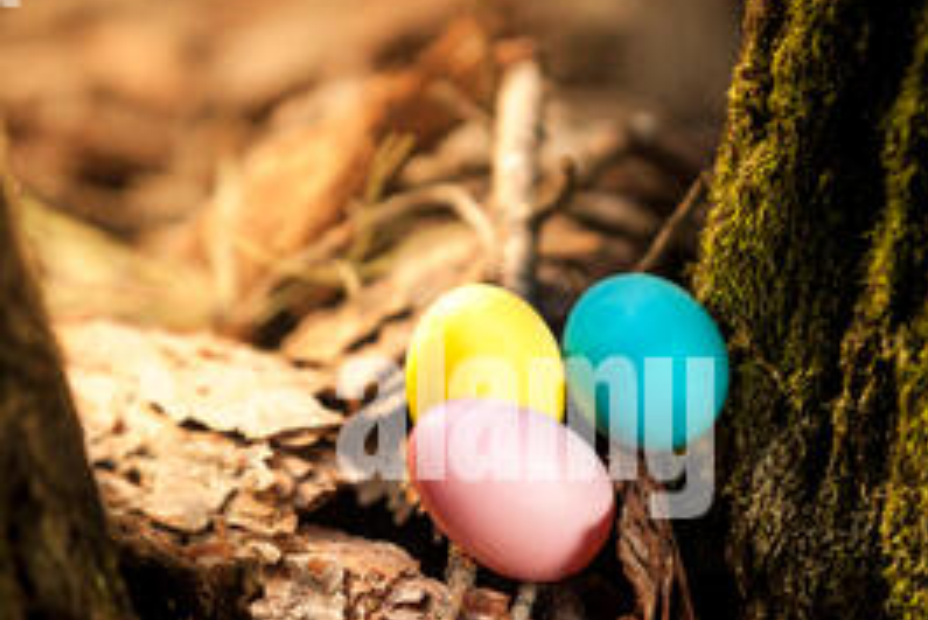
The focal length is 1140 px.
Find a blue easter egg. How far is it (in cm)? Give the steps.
Location: (646, 362)
Endpoints: (597, 285), (691, 439)
Size in pixels = √((691 - 597)² + (439 - 285)²) = 180 px
True size ≈ 4.7 cm
Distance from the camera = focal length · true size / size in pixels = 1140 · 4.7 / 180 = 29.8 cm
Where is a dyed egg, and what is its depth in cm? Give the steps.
Location: (513, 488)
Endpoints: (418, 425), (600, 548)
Size in pixels = √((600 - 418)² + (548 - 425)²) = 220 px
True size ≈ 5.5 cm
Distance from the camera = focal length · true size / size in pixels = 1140 · 5.5 / 220 = 28.5 cm
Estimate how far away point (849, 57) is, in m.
0.241
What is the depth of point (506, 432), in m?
0.284
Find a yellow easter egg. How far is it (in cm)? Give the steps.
Location: (485, 352)
Endpoints: (411, 345), (562, 366)
Size in pixels = √((562 - 411)² + (366 - 345)²) = 152 px
True size ≈ 4.2 cm
Distance from the camera = focal length · true size / size in pixels = 1140 · 4.2 / 152 = 31.5 cm
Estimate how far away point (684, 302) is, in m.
0.291
